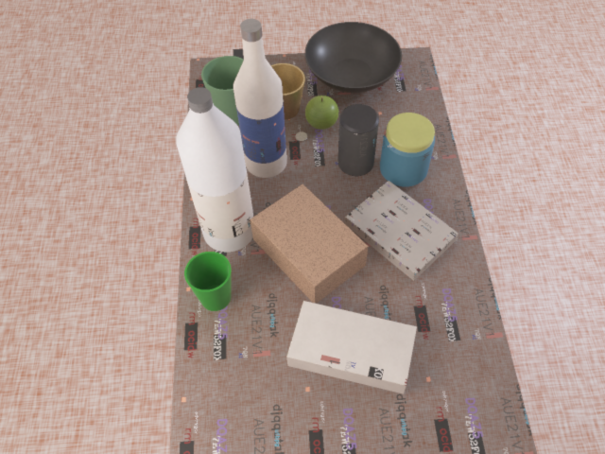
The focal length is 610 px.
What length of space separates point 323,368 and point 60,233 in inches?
46.94

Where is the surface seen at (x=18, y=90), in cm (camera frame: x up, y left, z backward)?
(46.3, 96.1, -212.6)

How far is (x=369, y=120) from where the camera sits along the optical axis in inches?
39.75

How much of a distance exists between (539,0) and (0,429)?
90.69 inches

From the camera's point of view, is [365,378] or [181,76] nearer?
[365,378]

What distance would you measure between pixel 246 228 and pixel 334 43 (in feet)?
1.625

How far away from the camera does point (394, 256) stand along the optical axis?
0.980 meters

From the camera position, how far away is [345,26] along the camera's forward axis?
1.258 meters

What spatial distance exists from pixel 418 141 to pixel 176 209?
1.014 metres

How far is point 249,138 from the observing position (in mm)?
1024

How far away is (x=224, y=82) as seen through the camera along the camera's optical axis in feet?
3.822

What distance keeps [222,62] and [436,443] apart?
0.745 metres

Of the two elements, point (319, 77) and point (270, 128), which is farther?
point (319, 77)

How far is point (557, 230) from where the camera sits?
5.804ft

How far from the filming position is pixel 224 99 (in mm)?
1100

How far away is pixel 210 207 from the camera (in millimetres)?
914

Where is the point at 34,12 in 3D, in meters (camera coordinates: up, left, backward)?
(0.803, 1.004, -2.351)

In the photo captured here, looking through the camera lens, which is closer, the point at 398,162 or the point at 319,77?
the point at 398,162

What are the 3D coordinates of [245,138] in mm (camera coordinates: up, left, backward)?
(148, 96, -1033)

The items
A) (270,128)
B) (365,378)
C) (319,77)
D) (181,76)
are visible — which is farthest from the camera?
(181,76)

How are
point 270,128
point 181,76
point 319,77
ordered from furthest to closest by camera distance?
1. point 181,76
2. point 319,77
3. point 270,128

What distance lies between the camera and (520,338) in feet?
5.209

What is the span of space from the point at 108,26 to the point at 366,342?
1869 mm
